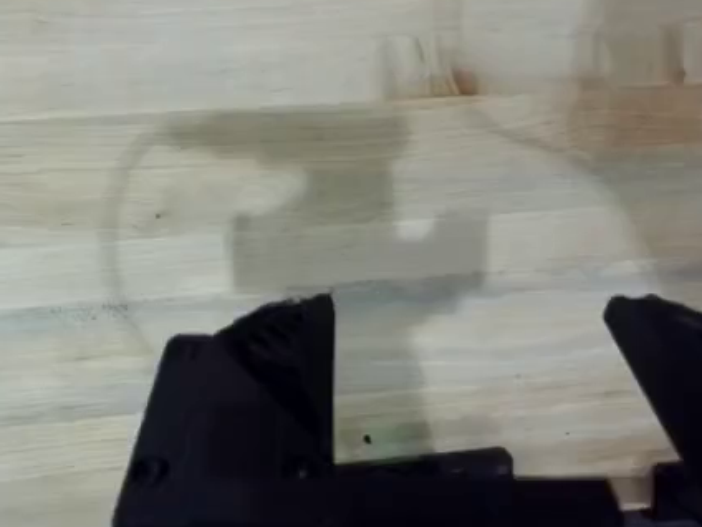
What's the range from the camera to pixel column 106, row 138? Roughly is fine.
44 cm.
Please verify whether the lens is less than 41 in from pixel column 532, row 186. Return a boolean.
True
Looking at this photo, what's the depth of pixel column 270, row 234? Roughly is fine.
46 cm.
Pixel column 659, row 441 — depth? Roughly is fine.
53 cm.
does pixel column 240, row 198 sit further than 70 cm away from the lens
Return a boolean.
False
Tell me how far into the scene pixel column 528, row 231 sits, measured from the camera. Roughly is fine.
49 cm.
